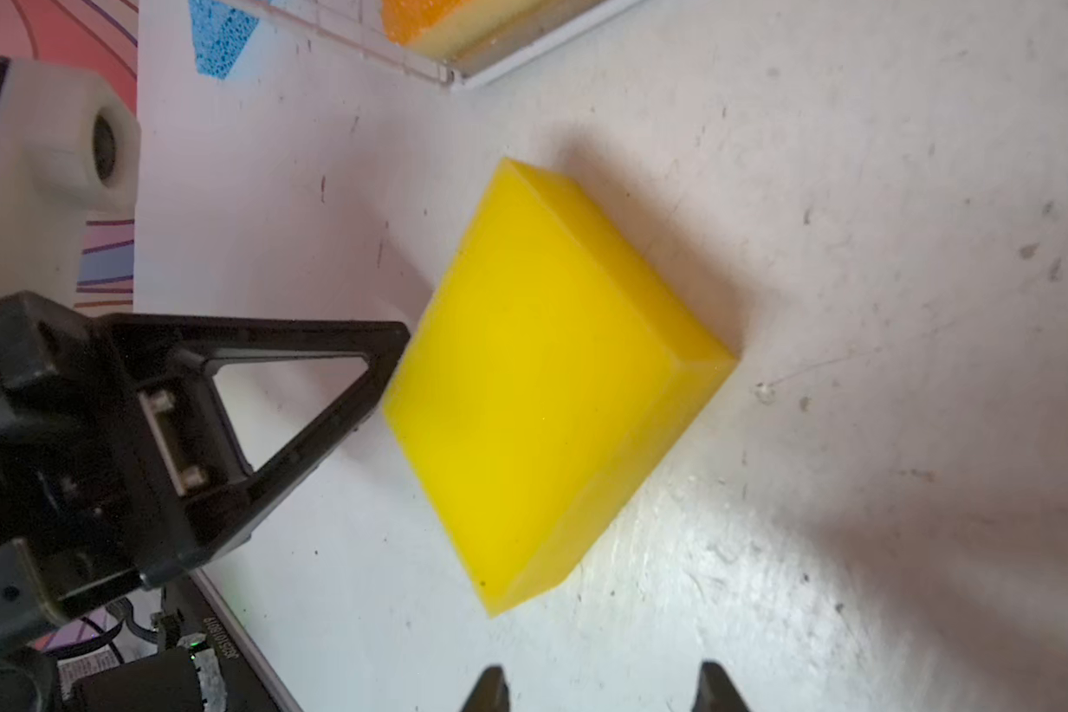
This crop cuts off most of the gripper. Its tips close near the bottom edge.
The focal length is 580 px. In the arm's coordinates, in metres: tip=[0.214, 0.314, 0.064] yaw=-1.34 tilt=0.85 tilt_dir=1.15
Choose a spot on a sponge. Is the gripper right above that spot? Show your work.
Sponge: at (559, 385)
Going straight down, the gripper lands at: (735, 601)
Gap right in the picture ≈ -0.029 m
Gap up in the picture ≈ 0.046 m
Picture right, in the arm's axes = (cos(yaw), sin(yaw)) = (cos(-1.34), sin(-1.34)) = (0.229, -0.973)
Picture up, in the arm's axes = (-sin(yaw), cos(yaw)) = (0.973, 0.229)
Move = gap right · picture right + gap up · picture up = -0.029 · (0.229, -0.973) + 0.046 · (0.973, 0.229) = (0.038, 0.039) m
Goal = tip + move = (0.214, 0.314) + (0.038, 0.039) = (0.252, 0.353) m
Length of the move = √(0.038² + 0.039²) = 0.054 m
Lined up (within 0.02 m)? 0.054 ≥ 0.02, so no
